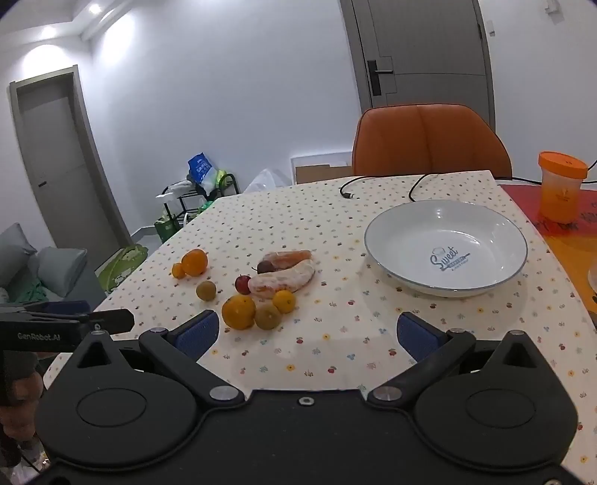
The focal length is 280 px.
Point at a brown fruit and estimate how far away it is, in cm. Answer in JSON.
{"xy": [268, 317], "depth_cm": 28.0}
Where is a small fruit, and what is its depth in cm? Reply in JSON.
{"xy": [283, 300], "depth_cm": 29.6}
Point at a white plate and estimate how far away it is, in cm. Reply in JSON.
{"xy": [446, 248], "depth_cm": 33.8}
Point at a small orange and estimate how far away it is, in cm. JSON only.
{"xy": [193, 261], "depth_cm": 39.3}
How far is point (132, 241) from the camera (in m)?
2.486
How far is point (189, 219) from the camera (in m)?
1.869
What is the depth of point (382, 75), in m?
1.428
